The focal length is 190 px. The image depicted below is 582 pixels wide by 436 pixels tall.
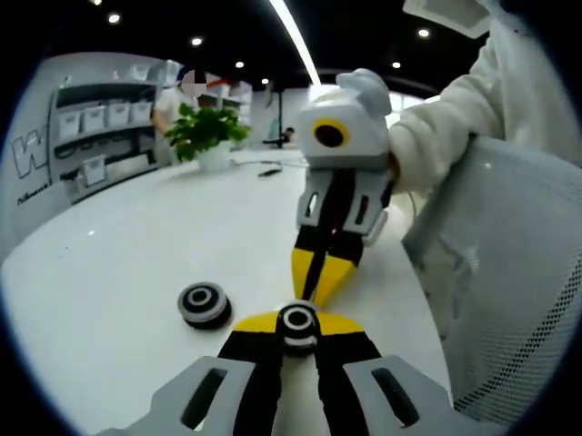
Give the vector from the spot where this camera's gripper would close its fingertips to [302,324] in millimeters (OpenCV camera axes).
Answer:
(1, 10, 1)

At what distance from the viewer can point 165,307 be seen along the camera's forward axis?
13.6 centimetres

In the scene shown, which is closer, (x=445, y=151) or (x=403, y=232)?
(x=445, y=151)

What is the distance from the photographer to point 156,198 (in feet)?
1.407

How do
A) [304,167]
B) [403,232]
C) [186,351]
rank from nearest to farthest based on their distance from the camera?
1. [186,351]
2. [403,232]
3. [304,167]

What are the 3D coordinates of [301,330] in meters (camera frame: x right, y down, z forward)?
(0.004, 0.070, 0.112)

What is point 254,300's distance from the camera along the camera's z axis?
0.159 metres

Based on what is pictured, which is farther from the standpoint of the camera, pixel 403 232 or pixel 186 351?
pixel 403 232

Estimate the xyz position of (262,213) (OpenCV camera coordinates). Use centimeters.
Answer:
(-5.7, -1.6, 33.6)

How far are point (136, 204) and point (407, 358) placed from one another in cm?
60.5

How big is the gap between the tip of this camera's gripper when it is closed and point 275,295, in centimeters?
5.5

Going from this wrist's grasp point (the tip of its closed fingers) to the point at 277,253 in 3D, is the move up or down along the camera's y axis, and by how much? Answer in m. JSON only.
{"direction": "up", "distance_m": 0.022}

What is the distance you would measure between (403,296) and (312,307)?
9.7 cm

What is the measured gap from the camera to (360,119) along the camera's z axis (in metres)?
0.117

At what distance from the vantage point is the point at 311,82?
4.024m

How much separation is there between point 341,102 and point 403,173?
12.8 cm

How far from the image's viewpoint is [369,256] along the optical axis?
22.2 cm

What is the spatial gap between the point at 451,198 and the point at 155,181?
0.951 metres

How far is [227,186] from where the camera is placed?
507mm

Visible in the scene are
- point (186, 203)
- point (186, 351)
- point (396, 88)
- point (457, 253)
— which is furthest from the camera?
point (396, 88)

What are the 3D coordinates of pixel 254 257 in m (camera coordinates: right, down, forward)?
(-0.047, 0.040, 0.217)

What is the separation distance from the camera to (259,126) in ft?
14.257

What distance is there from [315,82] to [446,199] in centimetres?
510.7

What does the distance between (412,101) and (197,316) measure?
5748 millimetres

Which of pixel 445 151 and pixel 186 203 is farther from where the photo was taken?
pixel 186 203

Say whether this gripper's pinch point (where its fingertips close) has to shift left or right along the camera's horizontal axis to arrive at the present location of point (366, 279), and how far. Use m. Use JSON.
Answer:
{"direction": "right", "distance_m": 0.070}

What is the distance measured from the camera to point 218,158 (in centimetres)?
72.0
